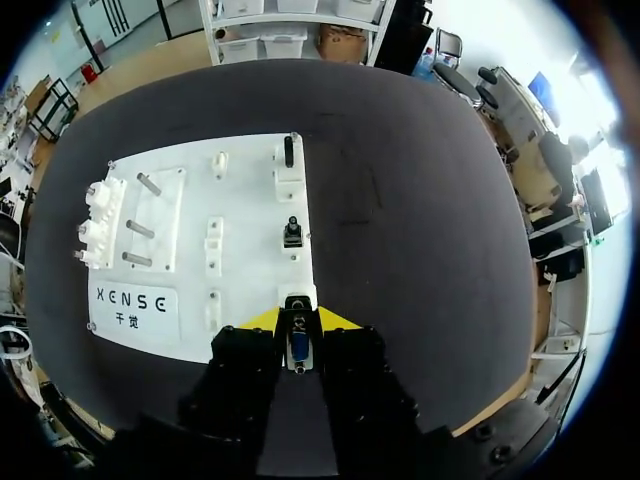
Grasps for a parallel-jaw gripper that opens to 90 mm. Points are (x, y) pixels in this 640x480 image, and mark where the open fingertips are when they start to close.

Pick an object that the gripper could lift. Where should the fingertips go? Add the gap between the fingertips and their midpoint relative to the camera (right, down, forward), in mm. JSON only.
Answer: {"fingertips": [[272, 238], [313, 239]], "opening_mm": 38, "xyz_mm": [-14, 5, 196]}

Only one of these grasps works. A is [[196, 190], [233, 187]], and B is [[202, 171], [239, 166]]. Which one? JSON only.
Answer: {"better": "B", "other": "misses"}

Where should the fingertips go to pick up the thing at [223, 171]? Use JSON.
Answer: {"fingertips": [[207, 164], [236, 163]]}

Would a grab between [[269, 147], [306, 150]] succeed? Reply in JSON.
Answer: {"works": true}

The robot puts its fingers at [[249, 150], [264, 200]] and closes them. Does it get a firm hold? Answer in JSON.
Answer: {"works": false, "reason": "misses"}

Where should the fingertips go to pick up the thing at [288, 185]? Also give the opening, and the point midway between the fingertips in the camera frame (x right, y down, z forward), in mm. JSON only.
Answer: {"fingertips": [[267, 162], [310, 162]], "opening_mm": 43, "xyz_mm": [-19, -70, 200]}

